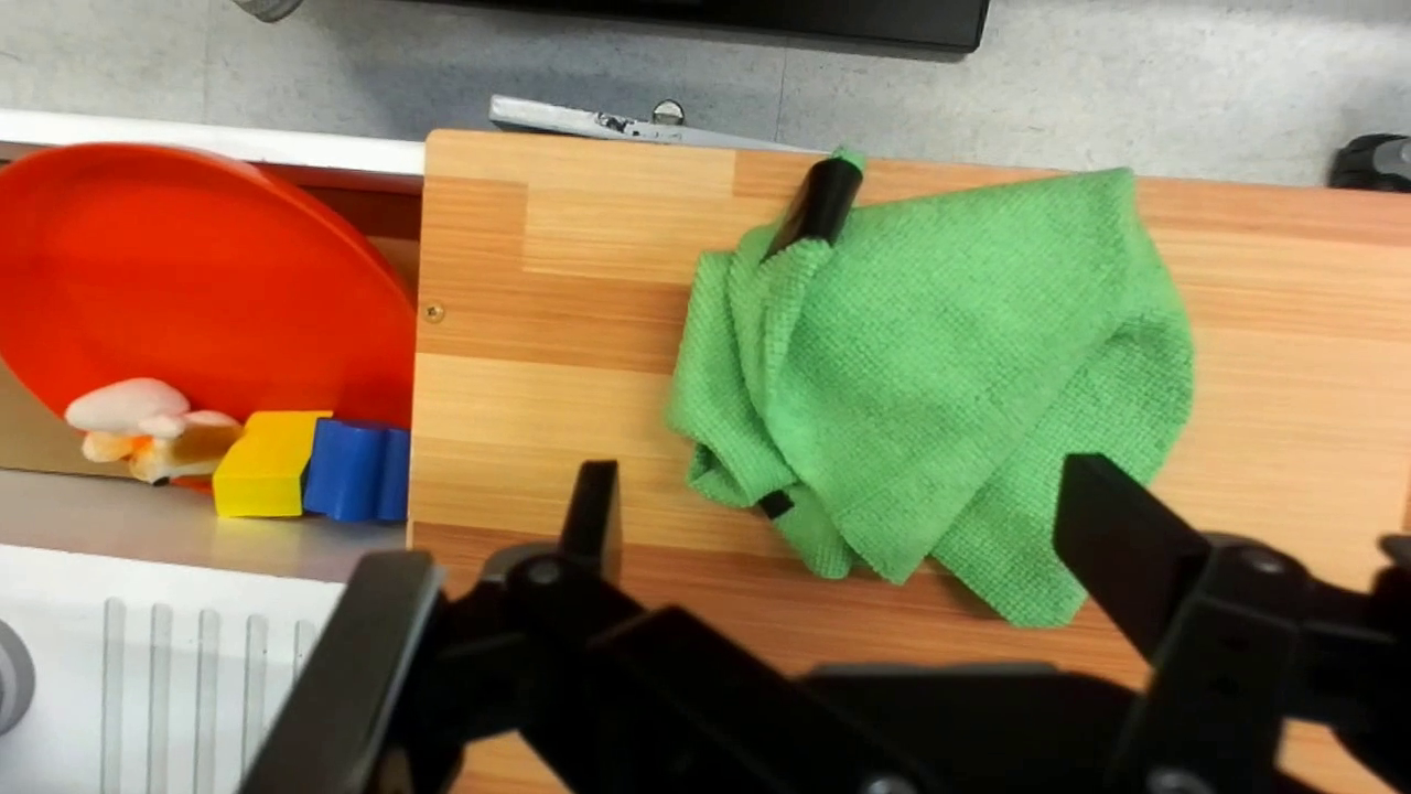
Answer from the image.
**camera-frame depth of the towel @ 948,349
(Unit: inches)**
9.8 inches.

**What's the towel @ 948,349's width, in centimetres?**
15.7 centimetres.

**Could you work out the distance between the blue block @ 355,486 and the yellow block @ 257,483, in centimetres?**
4.6 centimetres.

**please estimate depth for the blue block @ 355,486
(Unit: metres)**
0.341 metres.

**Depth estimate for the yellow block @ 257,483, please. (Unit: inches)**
13.7 inches.

